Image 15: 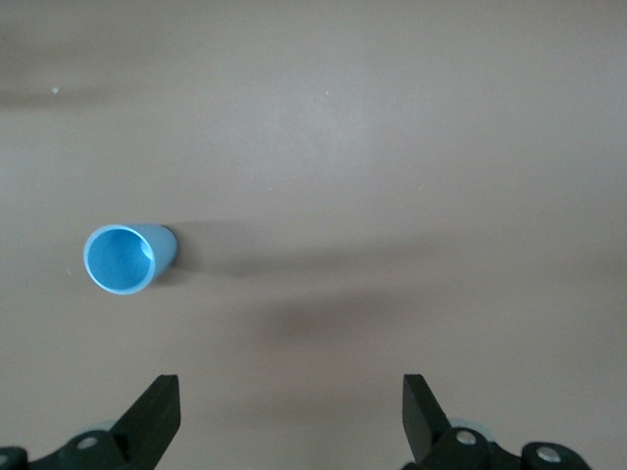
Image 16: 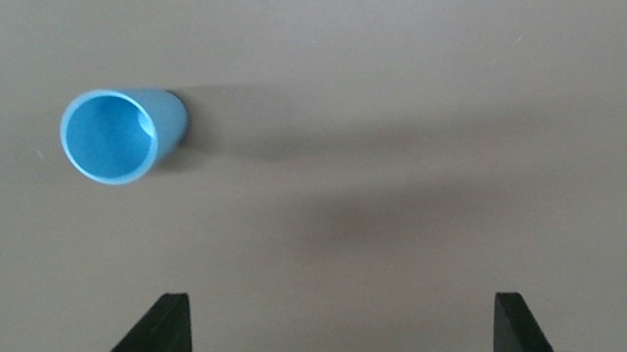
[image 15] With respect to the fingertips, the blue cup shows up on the left side of the frame.
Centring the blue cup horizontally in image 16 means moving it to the right.
